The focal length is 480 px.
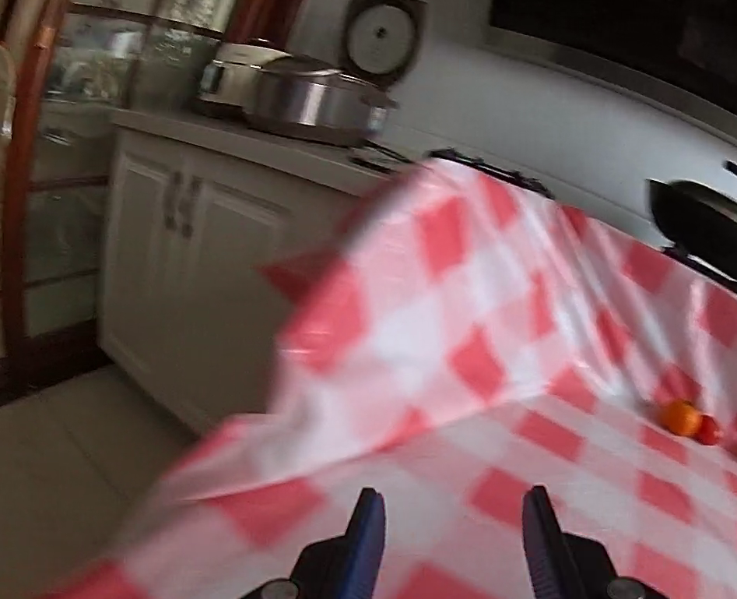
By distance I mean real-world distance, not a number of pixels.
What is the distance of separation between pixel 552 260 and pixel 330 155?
0.49 m

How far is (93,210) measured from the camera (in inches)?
51.12

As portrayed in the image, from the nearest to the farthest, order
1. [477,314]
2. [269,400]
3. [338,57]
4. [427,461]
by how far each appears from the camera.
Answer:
[269,400], [427,461], [477,314], [338,57]

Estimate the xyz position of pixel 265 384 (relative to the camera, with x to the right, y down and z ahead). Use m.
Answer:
(-0.055, 0.043, 0.246)

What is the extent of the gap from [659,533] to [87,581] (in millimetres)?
354

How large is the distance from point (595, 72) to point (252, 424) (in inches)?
42.47

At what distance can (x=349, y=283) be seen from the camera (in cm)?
26.9

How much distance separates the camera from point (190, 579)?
0.17 meters

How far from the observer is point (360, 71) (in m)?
1.21

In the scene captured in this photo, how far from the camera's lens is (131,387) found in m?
1.31

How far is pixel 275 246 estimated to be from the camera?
0.84 m

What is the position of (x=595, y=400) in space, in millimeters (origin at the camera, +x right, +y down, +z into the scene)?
(242, 104, 462)

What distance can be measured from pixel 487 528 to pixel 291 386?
0.14 m

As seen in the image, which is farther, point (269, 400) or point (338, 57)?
point (338, 57)

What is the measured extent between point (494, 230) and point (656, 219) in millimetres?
551

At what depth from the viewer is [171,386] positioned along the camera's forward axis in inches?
43.80

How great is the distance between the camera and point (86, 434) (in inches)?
42.77

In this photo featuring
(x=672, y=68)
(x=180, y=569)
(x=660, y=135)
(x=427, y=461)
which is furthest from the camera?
(x=660, y=135)

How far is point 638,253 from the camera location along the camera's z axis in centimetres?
49.6

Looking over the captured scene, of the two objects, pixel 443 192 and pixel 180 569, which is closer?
pixel 180 569

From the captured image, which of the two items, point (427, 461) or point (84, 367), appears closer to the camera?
point (427, 461)

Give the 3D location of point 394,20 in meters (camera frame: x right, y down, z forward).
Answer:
(0.032, -0.740, 1.116)

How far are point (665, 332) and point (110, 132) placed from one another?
1480 mm
